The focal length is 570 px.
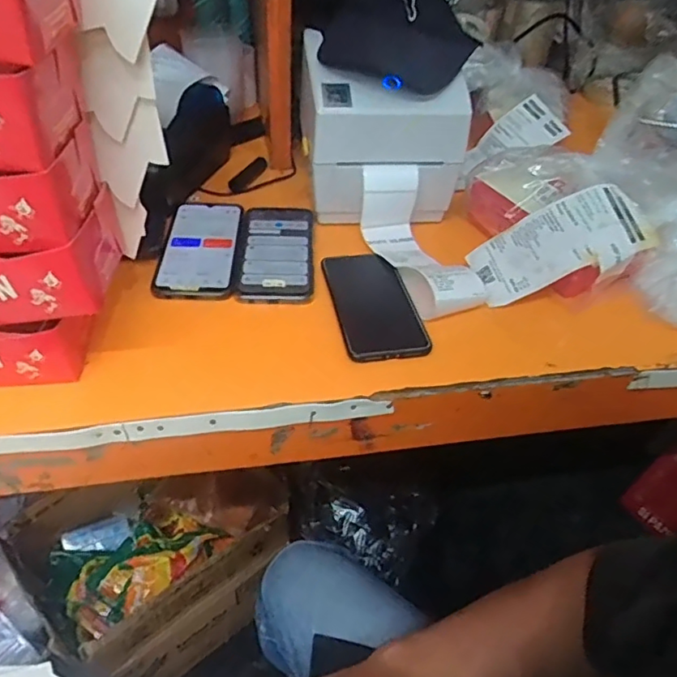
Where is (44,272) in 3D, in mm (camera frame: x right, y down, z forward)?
(-205, -46, 398)

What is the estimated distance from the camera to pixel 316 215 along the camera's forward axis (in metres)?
0.688

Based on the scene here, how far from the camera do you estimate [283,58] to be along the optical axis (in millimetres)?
692

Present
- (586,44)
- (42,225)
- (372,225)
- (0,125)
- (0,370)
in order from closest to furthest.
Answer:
(0,125), (42,225), (0,370), (372,225), (586,44)

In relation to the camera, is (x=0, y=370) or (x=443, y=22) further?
(x=443, y=22)

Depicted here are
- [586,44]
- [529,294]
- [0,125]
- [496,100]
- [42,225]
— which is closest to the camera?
[0,125]

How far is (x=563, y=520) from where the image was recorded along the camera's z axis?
1.191 meters

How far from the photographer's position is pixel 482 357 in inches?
21.15

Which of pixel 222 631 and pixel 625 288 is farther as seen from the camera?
pixel 222 631

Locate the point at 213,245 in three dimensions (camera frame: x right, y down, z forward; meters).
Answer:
(-0.138, -0.103, 0.632)

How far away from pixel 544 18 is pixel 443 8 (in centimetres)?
45.4

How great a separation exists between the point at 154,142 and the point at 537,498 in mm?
1037

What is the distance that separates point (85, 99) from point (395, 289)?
0.319 m

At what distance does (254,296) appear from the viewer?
0.575m

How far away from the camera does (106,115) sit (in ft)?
1.478

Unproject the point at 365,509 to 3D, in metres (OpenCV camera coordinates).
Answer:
(0.048, 0.304, 1.013)

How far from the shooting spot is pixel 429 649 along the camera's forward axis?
1.231 feet

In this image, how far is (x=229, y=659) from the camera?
3.210 ft

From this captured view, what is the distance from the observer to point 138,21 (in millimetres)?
410

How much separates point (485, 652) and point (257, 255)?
424mm

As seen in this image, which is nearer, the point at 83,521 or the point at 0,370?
the point at 0,370

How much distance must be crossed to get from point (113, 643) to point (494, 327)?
63.4 cm

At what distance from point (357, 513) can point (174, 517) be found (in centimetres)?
31.0
